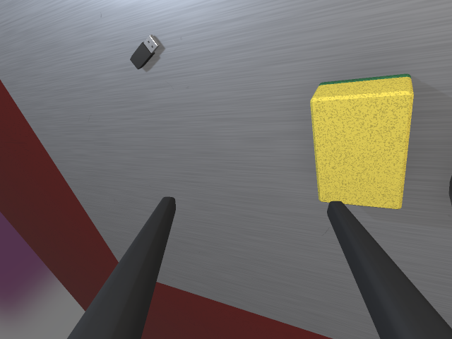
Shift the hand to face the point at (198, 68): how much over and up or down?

43 millimeters left, 21 millimeters up

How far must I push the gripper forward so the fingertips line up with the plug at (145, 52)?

202 millimeters

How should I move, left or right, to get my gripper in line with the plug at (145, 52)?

Left

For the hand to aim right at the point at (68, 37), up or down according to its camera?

Up

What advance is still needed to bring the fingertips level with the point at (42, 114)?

316 millimeters

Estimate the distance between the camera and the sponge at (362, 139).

203 millimeters

